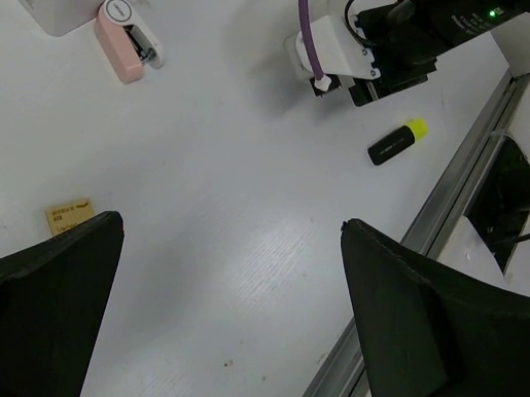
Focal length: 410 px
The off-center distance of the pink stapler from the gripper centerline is 0.093 meters left.
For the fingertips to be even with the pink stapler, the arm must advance 0.220 meters.
